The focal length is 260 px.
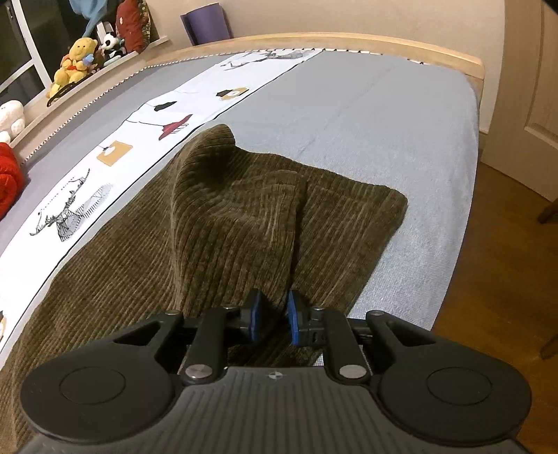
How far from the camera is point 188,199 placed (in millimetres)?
170

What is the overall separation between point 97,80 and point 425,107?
147.4 centimetres

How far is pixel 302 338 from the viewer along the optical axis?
3.46 inches

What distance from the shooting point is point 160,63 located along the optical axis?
1037 mm

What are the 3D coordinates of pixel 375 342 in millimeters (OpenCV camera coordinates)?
(32, 34, 74)

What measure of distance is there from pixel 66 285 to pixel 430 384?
0.27 meters

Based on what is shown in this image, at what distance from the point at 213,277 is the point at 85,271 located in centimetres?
14.5

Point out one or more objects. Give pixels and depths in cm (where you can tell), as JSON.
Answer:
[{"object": "bed", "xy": [384, 140], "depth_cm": 27.2}, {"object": "pants", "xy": [105, 262], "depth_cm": 19.2}, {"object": "wooden floor", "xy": [506, 279]}, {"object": "printed strip", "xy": [115, 150], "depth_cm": 44.1}]

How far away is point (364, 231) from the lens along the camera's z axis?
0.19 metres

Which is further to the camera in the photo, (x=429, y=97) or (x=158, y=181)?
(x=429, y=97)

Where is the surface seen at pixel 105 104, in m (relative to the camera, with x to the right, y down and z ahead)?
(-0.709, -0.541, 0.815)

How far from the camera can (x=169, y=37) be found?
111.8 centimetres

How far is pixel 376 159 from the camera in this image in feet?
0.83

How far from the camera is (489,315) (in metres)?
0.46

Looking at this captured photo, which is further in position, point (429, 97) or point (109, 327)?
point (429, 97)

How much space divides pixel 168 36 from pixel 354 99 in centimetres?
143.8

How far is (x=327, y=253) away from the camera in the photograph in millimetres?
186

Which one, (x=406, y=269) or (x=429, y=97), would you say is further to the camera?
(x=429, y=97)
